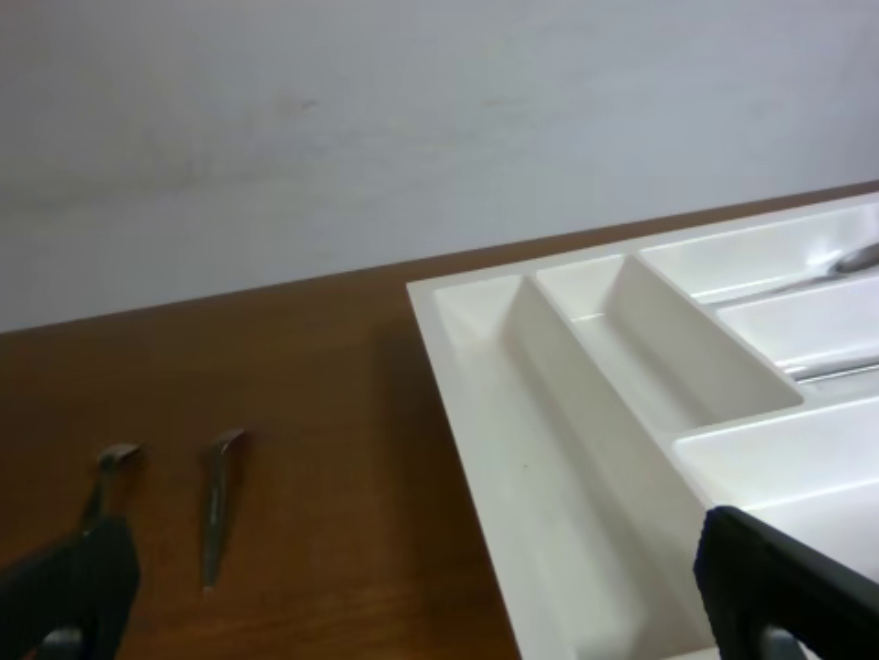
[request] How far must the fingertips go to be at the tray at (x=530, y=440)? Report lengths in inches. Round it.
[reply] 11
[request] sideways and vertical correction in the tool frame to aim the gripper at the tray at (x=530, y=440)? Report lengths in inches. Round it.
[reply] right by 3, down by 6
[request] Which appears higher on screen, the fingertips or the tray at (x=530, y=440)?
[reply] the tray at (x=530, y=440)
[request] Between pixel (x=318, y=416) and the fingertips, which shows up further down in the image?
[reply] the fingertips
